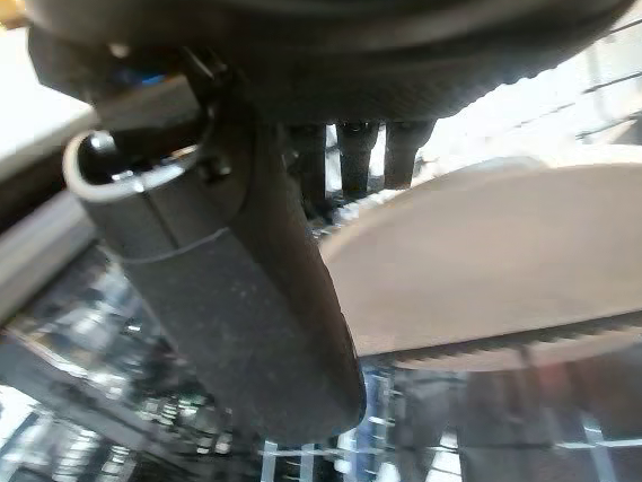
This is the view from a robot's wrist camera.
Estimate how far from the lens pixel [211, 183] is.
5.2 cm.
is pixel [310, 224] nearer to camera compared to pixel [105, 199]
No.
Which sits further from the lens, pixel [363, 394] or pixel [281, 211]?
Pixel [363, 394] is the more distant one.
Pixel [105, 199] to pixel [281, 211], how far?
It's about 2.8 cm.
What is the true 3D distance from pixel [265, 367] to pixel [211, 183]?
Roughly 4.2 cm in a straight line.
